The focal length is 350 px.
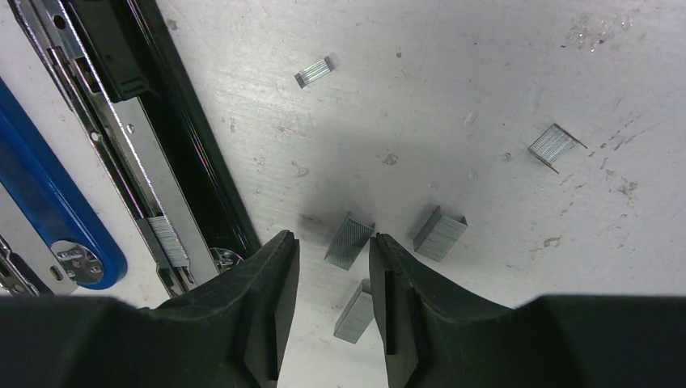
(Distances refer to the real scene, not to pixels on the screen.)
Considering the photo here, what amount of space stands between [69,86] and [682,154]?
20.9 centimetres

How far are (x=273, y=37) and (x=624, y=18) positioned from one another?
0.367 feet

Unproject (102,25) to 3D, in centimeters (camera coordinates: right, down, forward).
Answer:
(-7.4, -5.2, 10.8)

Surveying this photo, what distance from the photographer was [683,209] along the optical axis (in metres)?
0.13

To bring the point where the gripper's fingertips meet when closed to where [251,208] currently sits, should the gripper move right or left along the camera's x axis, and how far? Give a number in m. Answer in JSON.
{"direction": "left", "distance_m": 0.037}

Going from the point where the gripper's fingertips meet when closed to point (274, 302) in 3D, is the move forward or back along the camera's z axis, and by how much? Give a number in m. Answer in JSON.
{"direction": "back", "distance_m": 0.050}

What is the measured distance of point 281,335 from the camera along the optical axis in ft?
0.36

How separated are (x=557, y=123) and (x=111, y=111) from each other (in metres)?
0.15

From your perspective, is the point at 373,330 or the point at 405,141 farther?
the point at 373,330

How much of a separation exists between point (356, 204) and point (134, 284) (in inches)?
5.41

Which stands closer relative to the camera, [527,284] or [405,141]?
[405,141]

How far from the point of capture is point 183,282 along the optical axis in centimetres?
14.2

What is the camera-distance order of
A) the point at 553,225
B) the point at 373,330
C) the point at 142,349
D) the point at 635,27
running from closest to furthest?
the point at 142,349 → the point at 635,27 → the point at 553,225 → the point at 373,330

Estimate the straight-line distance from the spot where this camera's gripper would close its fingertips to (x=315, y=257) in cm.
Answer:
2.5

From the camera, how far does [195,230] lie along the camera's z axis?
14.1 cm

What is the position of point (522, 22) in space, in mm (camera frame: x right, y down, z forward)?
(58, -55, 111)

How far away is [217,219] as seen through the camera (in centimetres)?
15.1

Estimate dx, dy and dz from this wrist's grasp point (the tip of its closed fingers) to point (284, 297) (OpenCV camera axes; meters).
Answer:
(-0.016, 0.016, -0.033)

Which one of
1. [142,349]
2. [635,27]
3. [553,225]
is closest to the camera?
[142,349]

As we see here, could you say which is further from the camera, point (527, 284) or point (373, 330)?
point (373, 330)

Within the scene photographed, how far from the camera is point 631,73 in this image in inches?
4.47

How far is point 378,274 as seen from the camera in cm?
12.6

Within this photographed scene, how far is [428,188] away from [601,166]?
64mm

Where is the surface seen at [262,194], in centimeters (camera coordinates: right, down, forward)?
(-3.4, 0.0, 15.5)

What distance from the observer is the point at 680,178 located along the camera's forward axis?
128 millimetres

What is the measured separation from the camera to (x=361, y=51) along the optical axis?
0.12 metres
